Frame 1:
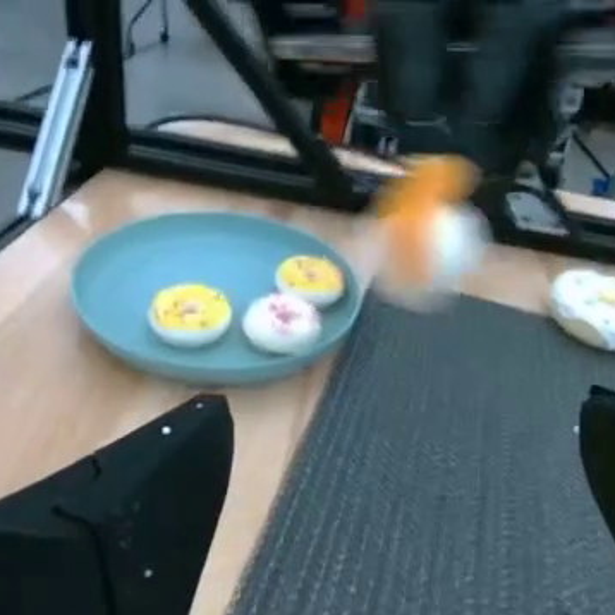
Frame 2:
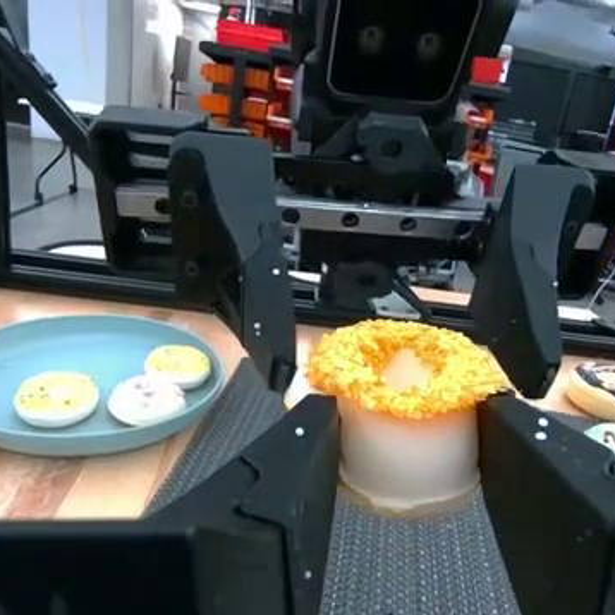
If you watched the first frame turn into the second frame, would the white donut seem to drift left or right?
Left
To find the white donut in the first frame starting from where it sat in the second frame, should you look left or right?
Right
